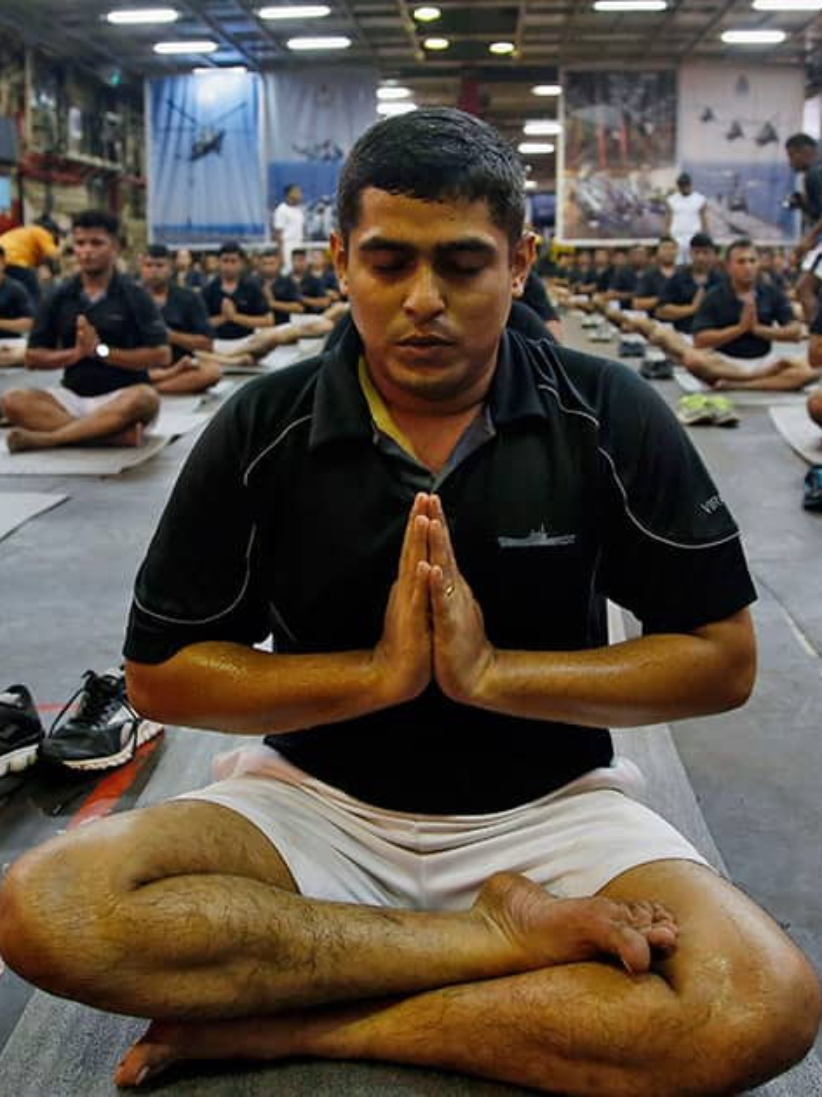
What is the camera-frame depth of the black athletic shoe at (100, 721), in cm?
307.8
